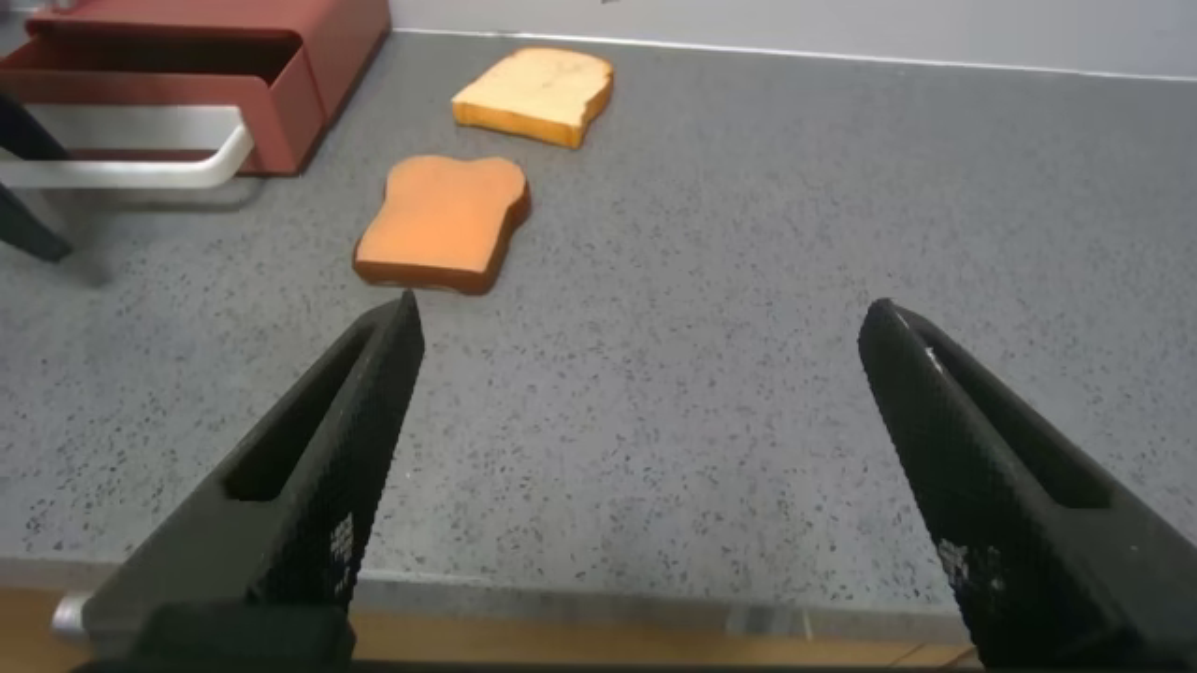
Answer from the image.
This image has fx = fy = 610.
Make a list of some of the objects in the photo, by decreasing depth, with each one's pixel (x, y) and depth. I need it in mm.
white bread slice: [552, 96]; 492 mm
brown toast slice: [446, 223]; 373 mm

